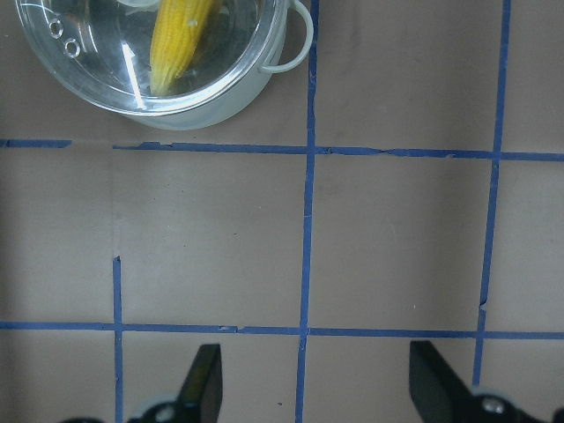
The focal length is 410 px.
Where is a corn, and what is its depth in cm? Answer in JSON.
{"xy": [181, 36], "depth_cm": 40.9}
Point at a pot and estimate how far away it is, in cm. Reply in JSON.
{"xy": [256, 88], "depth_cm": 44.1}
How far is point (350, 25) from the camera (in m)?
0.50
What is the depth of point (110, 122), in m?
0.51
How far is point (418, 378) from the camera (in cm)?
13.9
